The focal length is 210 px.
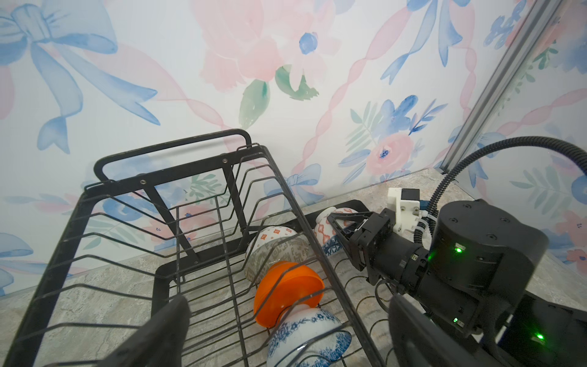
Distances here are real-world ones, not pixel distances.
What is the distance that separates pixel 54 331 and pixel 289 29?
1.967ft

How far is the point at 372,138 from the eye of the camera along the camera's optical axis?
19.20 inches

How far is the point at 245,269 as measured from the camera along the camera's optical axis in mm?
336

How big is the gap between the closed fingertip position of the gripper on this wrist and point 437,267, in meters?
0.189

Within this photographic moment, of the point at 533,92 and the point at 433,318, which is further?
the point at 533,92

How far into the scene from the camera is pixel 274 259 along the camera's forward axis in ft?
1.062

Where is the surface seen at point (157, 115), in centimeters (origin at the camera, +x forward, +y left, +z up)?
(31.0, 19.9, 10.4)

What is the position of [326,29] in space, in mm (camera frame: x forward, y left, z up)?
(317, -58, 230)

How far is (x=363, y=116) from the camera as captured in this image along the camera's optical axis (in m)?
0.443

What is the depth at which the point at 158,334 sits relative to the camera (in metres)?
0.071

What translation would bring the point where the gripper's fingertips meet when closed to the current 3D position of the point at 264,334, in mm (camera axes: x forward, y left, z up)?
(236, 38, -168)

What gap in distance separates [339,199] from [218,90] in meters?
0.372

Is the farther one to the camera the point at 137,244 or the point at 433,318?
the point at 137,244

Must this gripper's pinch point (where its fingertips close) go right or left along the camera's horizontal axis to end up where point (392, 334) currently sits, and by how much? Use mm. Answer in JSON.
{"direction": "right", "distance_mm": 47}

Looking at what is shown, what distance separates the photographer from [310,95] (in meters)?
0.374

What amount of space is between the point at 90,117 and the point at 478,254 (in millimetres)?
470

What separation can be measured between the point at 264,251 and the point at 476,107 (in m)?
0.630

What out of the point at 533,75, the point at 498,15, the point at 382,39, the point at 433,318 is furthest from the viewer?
the point at 533,75

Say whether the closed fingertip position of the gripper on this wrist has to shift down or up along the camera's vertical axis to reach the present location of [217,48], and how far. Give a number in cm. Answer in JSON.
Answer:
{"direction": "up", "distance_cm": 23.4}

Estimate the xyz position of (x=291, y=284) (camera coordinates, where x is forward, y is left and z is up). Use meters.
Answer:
(0.298, -0.003, -0.129)

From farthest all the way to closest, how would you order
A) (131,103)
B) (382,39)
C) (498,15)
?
(498,15)
(382,39)
(131,103)

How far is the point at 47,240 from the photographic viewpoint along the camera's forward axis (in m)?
0.367

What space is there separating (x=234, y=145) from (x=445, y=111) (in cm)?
52.3

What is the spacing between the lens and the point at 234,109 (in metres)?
0.343

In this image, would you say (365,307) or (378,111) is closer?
(365,307)

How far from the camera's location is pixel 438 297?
21.3 cm

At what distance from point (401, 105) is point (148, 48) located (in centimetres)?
47.1
